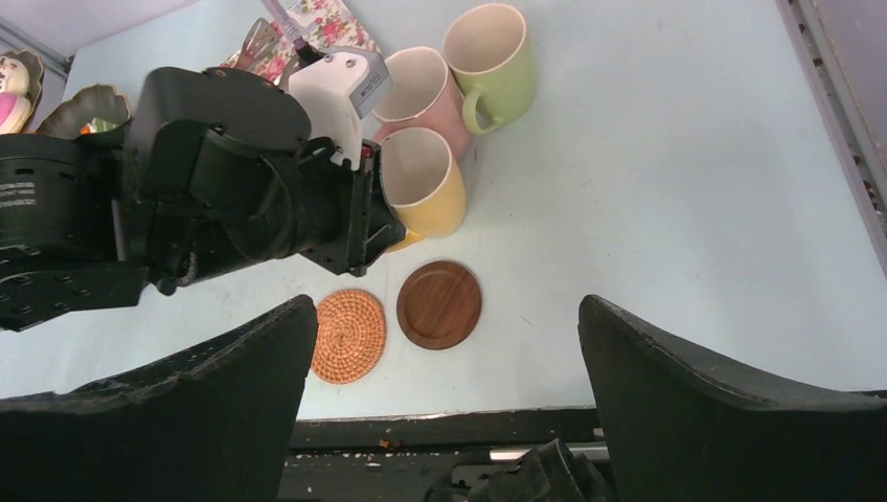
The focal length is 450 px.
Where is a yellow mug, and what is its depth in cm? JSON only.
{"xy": [432, 196], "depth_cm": 38.6}
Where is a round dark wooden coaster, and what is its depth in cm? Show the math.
Position in the image: (438, 298)
Endpoints: (439, 261), (439, 348)
Size in pixels = 348 − 261 = 87 px
True size ≈ 8.8 cm
Depth = focal length × true size / size in pixels = 450 × 8.8 / 87 = 45.5 cm
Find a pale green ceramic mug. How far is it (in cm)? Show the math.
Position in the image: (487, 51)
Endpoints: (455, 78), (531, 54)
Size in pixels = √((531 − 455)² + (78 − 54)²) = 80 px
True size ≈ 7.5 cm
Depth = focal length × true size / size in pixels = 450 × 7.5 / 80 = 42.2 cm
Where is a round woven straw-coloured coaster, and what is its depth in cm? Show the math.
Position in the image: (349, 345)
Endpoints: (345, 383), (354, 289)
Size in pixels = √((354 − 345)² + (383 − 289)²) = 94 px
True size ≈ 9.8 cm
Depth = focal length × true size / size in pixels = 450 × 9.8 / 94 = 46.9 cm
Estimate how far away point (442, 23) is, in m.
0.578
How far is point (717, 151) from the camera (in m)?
0.417
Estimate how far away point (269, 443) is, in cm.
11.1
